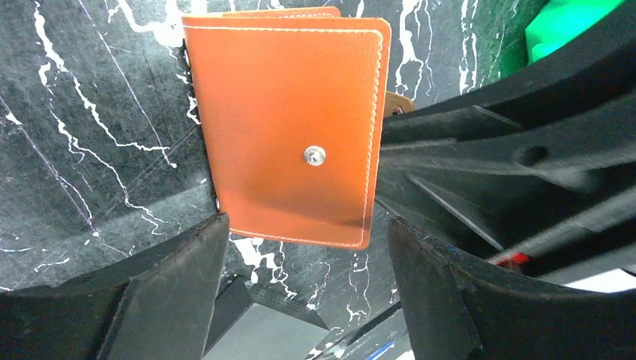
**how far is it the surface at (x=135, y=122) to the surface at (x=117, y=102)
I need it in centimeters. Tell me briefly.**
It's about 1.0cm.

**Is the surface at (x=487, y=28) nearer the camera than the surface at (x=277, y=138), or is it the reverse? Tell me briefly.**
That would be the surface at (x=277, y=138).

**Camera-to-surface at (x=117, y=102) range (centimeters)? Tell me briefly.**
Roughly 13.0cm.

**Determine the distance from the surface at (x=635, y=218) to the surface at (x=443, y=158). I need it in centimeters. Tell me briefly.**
Somewhere around 6.1cm.

